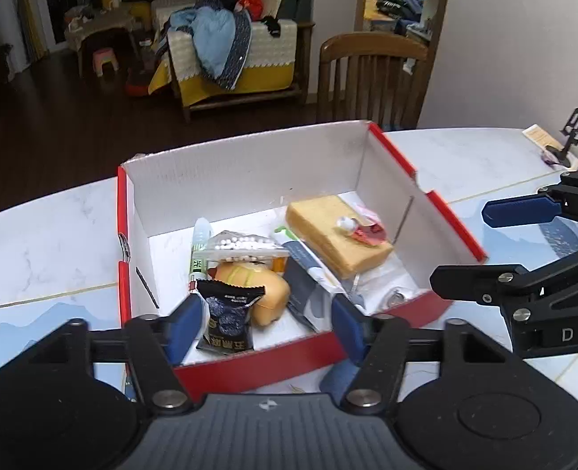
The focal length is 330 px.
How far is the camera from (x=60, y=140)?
1741mm

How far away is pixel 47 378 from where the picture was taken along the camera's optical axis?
0.056m

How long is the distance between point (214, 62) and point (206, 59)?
45 mm

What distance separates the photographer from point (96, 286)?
0.318m

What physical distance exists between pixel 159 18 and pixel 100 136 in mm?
987

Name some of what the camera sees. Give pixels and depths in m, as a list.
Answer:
- box (252, 174): 0.357 m
- bench (36, 236): 0.353 m

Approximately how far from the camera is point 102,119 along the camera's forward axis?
6.210ft

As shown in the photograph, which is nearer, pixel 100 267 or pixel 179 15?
pixel 100 267

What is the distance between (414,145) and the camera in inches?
20.88

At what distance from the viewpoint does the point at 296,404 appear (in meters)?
0.061

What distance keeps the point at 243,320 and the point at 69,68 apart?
12.337ft

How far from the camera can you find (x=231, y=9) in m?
1.629

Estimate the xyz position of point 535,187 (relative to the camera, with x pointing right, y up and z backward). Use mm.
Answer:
(464, 82, -490)

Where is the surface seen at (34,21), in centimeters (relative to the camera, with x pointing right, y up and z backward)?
(-319.3, 268.7, -259.5)

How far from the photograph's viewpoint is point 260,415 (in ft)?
0.187

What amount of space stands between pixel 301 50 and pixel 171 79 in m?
0.779

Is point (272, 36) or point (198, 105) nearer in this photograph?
point (272, 36)

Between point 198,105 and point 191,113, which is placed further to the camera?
point 191,113
